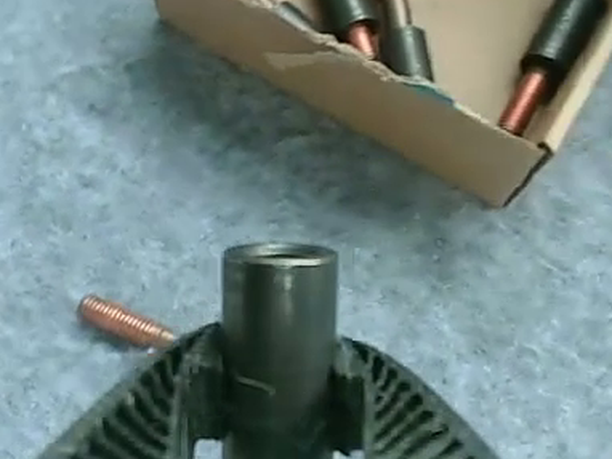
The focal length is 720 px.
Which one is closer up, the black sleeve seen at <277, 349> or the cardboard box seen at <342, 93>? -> The black sleeve.
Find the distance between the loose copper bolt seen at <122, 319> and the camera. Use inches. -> 9.4 in.
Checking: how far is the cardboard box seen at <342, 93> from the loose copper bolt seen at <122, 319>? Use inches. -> 4.2 in.
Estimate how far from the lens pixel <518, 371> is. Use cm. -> 24.2 cm.
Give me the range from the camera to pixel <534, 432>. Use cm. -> 23.5 cm.
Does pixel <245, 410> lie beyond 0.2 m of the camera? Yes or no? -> No.
